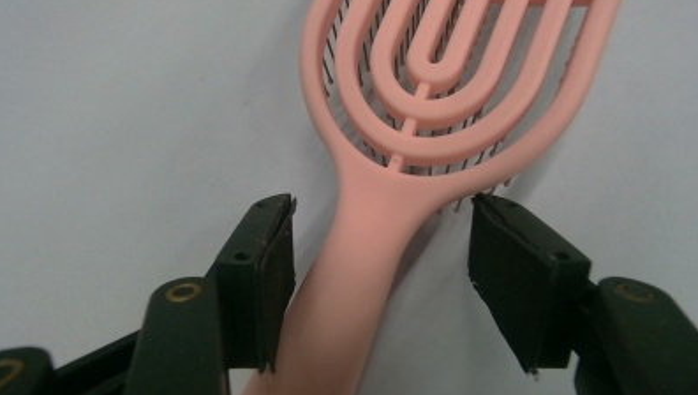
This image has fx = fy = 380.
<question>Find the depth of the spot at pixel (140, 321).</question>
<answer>12.1 centimeters</answer>
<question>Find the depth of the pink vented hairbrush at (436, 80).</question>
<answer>9.9 centimeters</answer>
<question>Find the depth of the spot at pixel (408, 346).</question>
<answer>11.2 centimeters</answer>
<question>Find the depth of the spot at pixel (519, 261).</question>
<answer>7.6 centimeters</answer>
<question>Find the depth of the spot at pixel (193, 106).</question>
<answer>13.8 centimeters</answer>
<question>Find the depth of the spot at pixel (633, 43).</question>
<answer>13.0 centimeters</answer>
